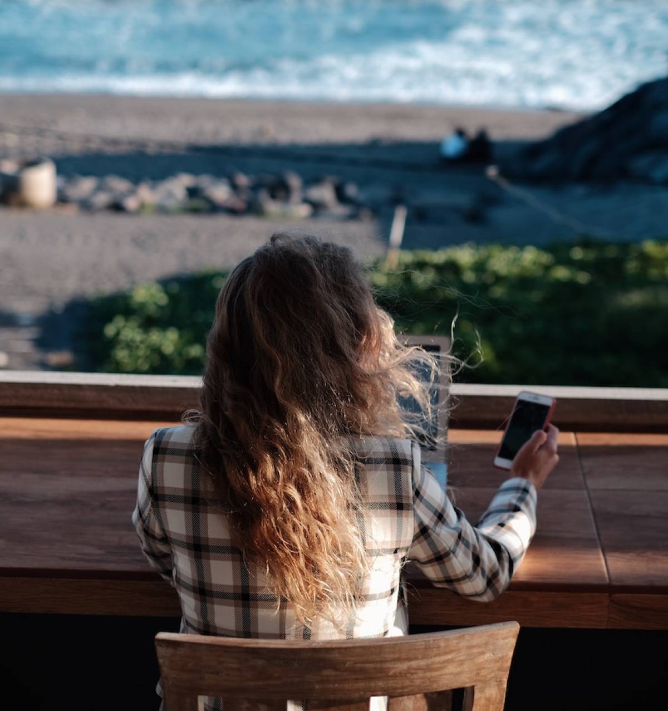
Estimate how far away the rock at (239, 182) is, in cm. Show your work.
Endpoints: (230, 181), (251, 181)
True span ≈ 28.0 cm
Span in the image = 251 - 230 = 21 px
Focal length ≈ 900 px
Distance = focal length · true span / span in the image = 900 · 28.0 / 21 = 1200.0 cm
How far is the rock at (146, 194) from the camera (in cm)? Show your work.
Endpoints: (145, 181), (145, 206)
True span ≈ 32.2 cm
Span in the image = 206 - 181 = 25 px
Distance = focal length · true span / span in the image = 900 · 32.2 / 25 = 1159.2 cm
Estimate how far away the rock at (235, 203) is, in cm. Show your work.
Endpoints: (222, 205), (248, 205)
True span ≈ 31.5 cm
Span in the image = 248 - 222 = 26 px
Distance = focal length · true span / span in the image = 900 · 31.5 / 26 = 1090.4 cm
